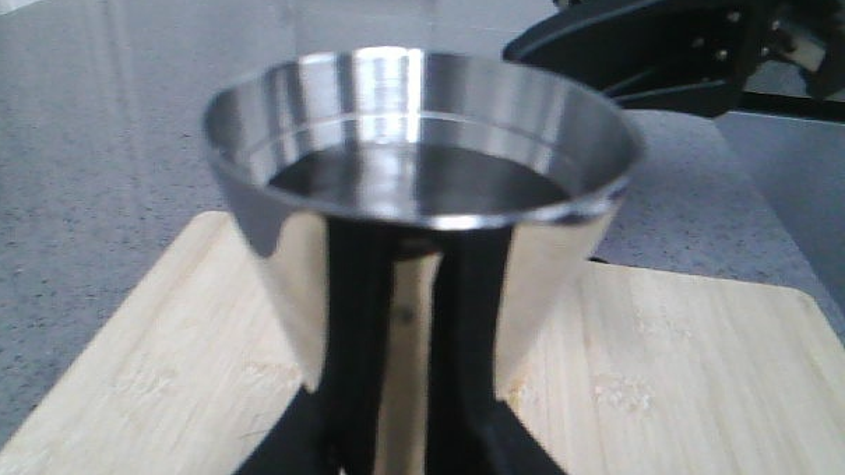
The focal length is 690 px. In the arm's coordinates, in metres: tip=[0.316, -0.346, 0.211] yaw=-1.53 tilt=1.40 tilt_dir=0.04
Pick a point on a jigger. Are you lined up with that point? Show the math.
Jigger: at (421, 196)
Where the gripper would land, going straight down: (396, 419)
Error right in the image ≈ 0.002 m
Error up in the image ≈ -0.002 m
Image right, in the arm's axes = (cos(yaw), sin(yaw)) = (cos(-1.53), sin(-1.53)) = (0.041, -0.999)
Image up, in the arm's axes = (-sin(yaw), cos(yaw)) = (0.999, 0.041)
Move = error right · image right + error up · image up = 0.002 · (0.041, -0.999) + (-0.002) · (0.999, 0.041) = (-0.002, -0.002) m
Target = tip + move = (0.316, -0.346) + (-0.002, -0.002) = (0.314, -0.348) m
Distance to move = √((-0.002)² + (-0.002)²) = 0.003 m
Lined up (within 0.02 m)? 0.003 < 0.02, so yes
